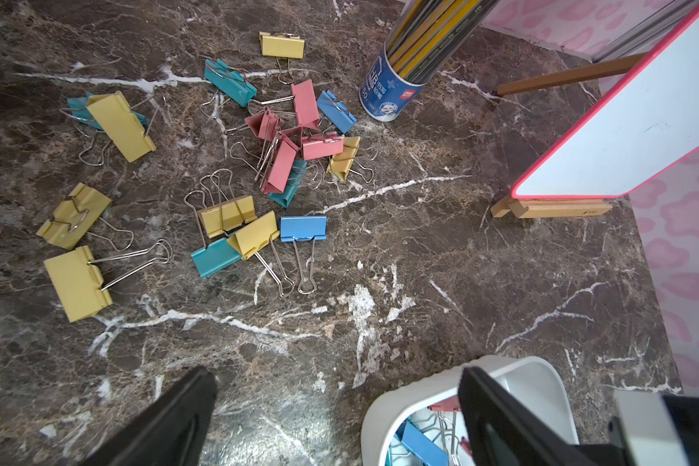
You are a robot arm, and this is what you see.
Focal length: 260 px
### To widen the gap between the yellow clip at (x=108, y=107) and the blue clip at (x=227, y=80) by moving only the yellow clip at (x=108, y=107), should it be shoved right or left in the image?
left

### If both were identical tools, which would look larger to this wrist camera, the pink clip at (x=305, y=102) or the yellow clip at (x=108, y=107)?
the yellow clip

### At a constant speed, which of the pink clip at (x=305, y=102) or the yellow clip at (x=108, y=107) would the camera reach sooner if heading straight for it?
the yellow clip

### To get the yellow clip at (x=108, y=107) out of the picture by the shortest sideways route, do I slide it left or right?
left

